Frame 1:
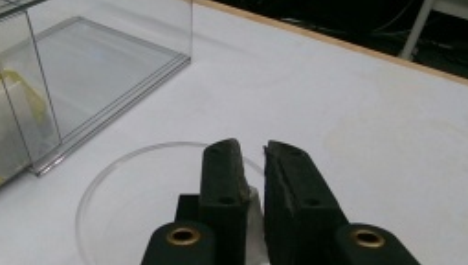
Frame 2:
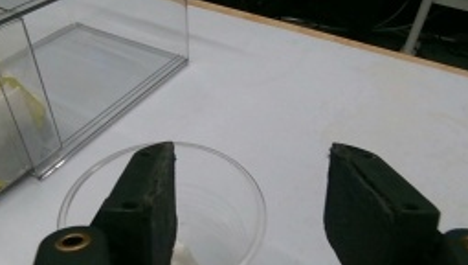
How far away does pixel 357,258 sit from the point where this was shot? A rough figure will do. 9 cm
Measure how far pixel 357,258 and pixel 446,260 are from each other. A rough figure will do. 2 cm
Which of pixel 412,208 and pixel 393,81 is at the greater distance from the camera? pixel 393,81
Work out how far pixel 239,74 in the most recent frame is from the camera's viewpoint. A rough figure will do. 38 cm
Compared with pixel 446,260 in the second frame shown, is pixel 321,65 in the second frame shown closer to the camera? no
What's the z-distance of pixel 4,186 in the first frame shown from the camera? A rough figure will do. 25 cm
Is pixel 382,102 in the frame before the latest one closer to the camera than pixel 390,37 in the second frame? yes
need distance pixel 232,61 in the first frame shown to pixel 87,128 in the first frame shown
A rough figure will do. 16 cm
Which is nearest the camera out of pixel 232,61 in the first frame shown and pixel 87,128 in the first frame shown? pixel 87,128 in the first frame shown
